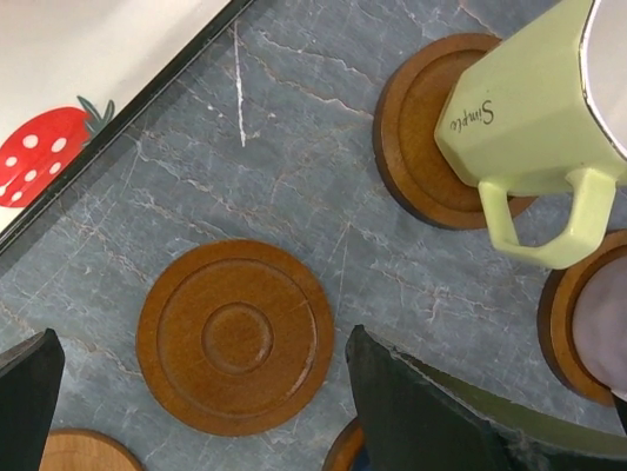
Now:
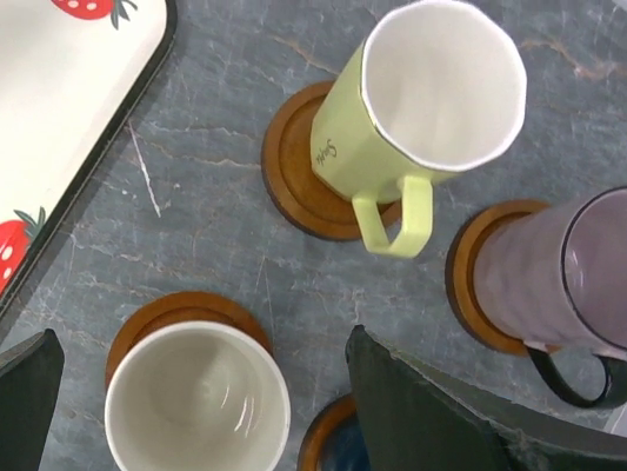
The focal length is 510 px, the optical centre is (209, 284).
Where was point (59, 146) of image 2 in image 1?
[147, 32]
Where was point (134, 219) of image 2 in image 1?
[214, 142]
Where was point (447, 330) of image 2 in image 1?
[526, 355]
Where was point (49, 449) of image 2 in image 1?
[61, 383]
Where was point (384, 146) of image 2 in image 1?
[585, 121]
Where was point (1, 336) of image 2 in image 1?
[32, 239]
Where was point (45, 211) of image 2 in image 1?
[114, 106]
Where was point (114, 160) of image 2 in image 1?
[207, 66]
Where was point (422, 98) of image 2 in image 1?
[606, 79]
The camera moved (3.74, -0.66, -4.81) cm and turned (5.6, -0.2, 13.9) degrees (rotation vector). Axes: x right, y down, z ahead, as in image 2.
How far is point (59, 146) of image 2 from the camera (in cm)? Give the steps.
Match in image 1: (147, 32)
Lens distortion: small
Without the rotation = (147, 32) rotated by (-5.6, 0.2, -13.9) degrees = (101, 112)
Parallax in x = 101 - 59 = 42 px
Pixels from centre = 101 - 209 = -108 px
Depth = (focal length × move right - pixels from centre × move ahead) / parallax = (510 × 3.74 - (-108) × (-4.81)) / 42 = (1907.4 - 519.48) / 42 = 1387.92 / 42 = 33.0 cm
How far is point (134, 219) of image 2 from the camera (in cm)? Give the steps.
Match in image 1: (214, 142)
Lens distortion: small
Without the rotation = (214, 142) rotated by (-5.6, 0.2, -13.9) degrees = (188, 197)
Parallax in x = 188 - 134 = 54 px
Pixels from centre = 188 - 209 = -21 px
Depth = (focal length × move right - pixels from centre × move ahead) / parallax = (510 × 3.74 - (-21) × (-4.81)) / 54 = (1907.4 - 101.01) / 54 = 1806.39 / 54 = 33.5 cm
